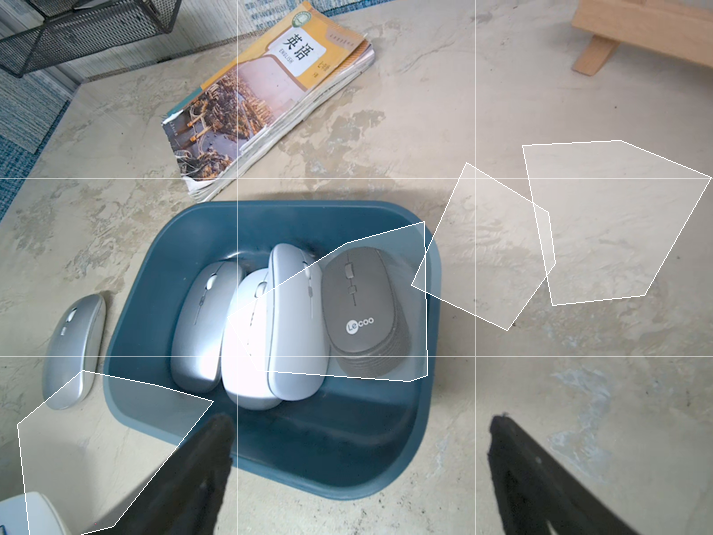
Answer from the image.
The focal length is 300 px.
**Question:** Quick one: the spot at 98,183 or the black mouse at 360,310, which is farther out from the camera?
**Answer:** spot at 98,183

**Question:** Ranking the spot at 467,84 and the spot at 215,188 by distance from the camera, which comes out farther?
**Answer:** spot at 215,188

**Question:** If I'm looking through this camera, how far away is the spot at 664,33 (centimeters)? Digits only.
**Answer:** 20.0

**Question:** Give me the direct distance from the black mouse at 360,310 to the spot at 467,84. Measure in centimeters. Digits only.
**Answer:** 24.8

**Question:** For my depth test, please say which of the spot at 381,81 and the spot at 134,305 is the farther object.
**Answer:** spot at 381,81

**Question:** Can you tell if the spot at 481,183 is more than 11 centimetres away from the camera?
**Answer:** Yes

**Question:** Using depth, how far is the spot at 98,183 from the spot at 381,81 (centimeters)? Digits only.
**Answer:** 44.0

